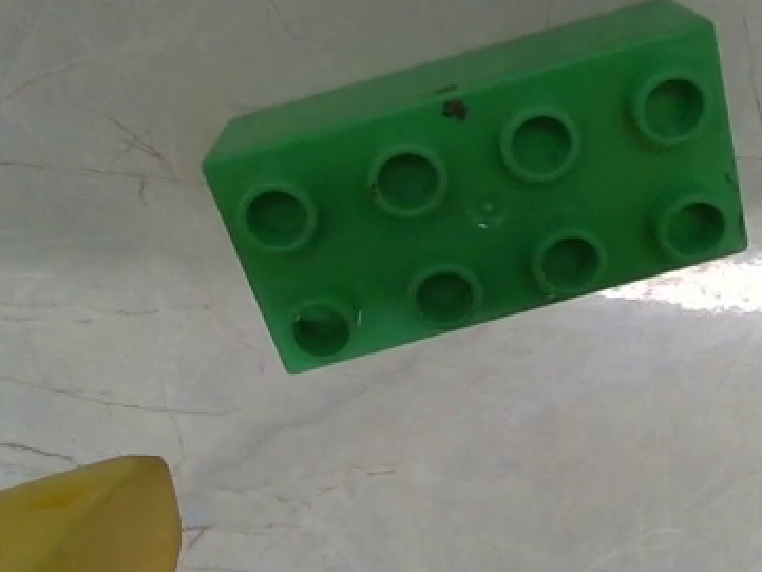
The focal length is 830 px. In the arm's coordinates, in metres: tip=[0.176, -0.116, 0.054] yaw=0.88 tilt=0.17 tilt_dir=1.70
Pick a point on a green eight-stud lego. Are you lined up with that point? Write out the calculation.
Green eight-stud lego: at (484, 186)
Spot straight below the gripper: (450, 328)
Error right in the picture ≈ 0.003 m
Error up in the picture ≈ 0.031 m
Picture right, in the arm's axes = (cos(yaw), sin(yaw)) = (cos(0.88), sin(0.88)) = (0.637, 0.771)
Picture up, in the arm's axes = (-sin(yaw), cos(yaw)) = (-0.771, 0.637)
Move = error right · picture right + error up · picture up = 0.003 · (0.637, 0.771) + 0.031 · (-0.771, 0.637) = (-0.022, 0.022) m
Target = tip + move = (0.176, -0.116) + (-0.022, 0.022) = (0.154, -0.094) m
Length of the move = √((-0.022)² + 0.022²) = 0.031 m
Lined up (within 0.02 m)? 0.031 ≥ 0.02, so no
